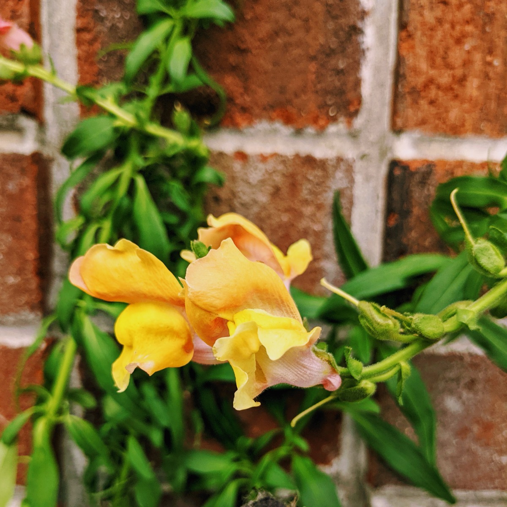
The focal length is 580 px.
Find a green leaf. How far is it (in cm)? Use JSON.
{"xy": [382, 281], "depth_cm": 18.4}
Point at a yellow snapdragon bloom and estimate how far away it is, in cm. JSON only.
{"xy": [252, 324], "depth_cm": 11.5}
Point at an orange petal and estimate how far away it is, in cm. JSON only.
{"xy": [231, 291], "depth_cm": 12.0}
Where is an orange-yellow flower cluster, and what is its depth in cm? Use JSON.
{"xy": [211, 308], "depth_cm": 12.0}
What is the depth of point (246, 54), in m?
0.196
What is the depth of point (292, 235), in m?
0.205
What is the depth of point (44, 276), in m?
0.206
